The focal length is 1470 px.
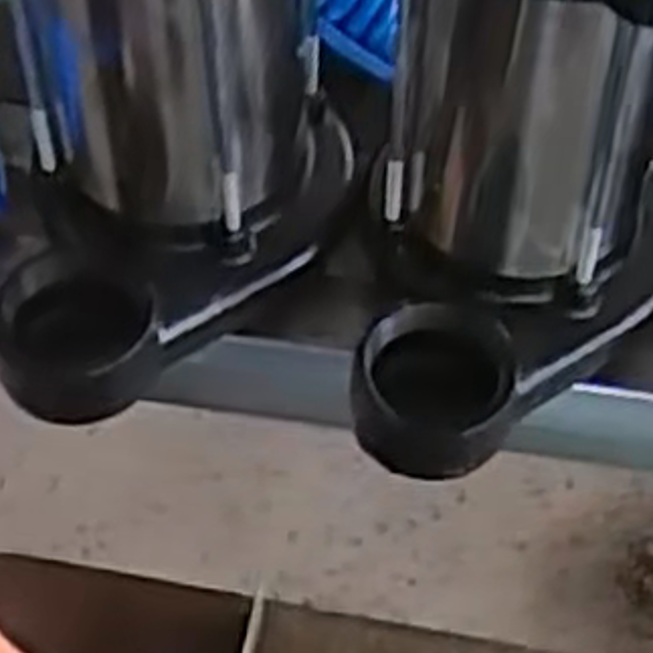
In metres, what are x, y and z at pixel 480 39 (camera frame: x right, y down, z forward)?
(0.053, -0.098, 0.496)

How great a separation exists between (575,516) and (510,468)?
0.250 feet

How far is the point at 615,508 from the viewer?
1.391 meters

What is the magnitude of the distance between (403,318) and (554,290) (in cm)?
5.7

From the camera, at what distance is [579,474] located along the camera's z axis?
1411 millimetres

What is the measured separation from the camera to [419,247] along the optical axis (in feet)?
1.734

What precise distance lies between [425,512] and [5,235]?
89.8 centimetres

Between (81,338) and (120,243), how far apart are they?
3.8 cm

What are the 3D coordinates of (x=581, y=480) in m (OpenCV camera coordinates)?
(0.245, 0.147, 1.409)

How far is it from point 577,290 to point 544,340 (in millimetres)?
22

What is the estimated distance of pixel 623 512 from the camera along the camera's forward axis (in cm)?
139.2

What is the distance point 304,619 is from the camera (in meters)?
0.498

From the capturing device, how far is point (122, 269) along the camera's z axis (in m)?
0.529

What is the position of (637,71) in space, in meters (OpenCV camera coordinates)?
(0.095, -0.077, 0.437)

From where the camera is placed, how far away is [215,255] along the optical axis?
0.533m

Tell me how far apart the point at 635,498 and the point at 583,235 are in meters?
0.936

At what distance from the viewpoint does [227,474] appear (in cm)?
142.7

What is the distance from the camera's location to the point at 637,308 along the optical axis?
52.6cm
